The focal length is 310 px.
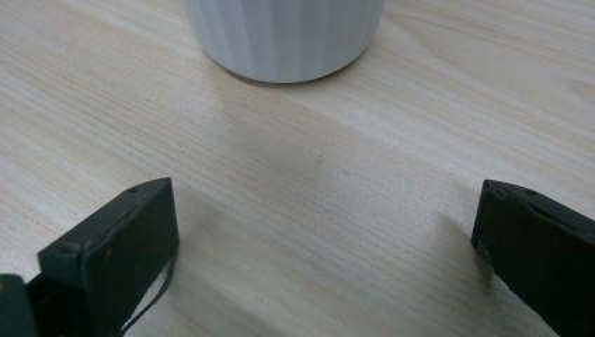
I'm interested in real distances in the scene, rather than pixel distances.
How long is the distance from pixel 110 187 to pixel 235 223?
48 mm

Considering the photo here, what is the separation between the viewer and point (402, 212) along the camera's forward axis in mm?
106

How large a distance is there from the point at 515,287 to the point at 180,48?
15.2 centimetres

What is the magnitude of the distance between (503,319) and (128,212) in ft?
0.35

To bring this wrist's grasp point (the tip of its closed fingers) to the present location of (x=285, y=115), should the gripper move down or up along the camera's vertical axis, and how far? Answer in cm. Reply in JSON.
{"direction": "up", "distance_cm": 3.0}

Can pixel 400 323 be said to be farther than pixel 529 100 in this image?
No

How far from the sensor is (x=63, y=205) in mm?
106

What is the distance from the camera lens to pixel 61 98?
128mm

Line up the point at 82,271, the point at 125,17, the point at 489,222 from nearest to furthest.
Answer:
the point at 82,271 < the point at 489,222 < the point at 125,17

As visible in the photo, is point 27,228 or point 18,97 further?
point 18,97

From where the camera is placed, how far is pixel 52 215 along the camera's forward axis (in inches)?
4.11

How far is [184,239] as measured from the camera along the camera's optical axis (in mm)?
101

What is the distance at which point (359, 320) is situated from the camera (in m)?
0.09

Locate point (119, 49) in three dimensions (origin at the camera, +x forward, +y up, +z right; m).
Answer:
(0.140, 0.056, -0.082)

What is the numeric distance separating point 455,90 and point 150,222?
0.13m

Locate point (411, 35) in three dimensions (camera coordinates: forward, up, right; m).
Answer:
(0.145, 0.064, 0.055)

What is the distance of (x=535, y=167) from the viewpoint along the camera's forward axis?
114 millimetres

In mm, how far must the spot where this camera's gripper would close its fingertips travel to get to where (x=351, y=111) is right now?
37

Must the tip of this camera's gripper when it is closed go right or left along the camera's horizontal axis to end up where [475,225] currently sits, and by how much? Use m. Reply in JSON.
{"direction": "right", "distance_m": 0.043}

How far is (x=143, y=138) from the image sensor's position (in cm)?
11.9

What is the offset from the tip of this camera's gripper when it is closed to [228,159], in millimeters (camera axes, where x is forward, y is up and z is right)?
(3, 12, -35)

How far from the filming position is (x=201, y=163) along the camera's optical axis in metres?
0.11

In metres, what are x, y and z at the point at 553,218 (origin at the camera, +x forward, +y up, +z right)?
(0.064, -0.010, 0.054)

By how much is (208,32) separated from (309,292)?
9.9cm

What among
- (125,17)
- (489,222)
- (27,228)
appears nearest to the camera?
(489,222)

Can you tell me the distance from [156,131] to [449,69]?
0.422 feet
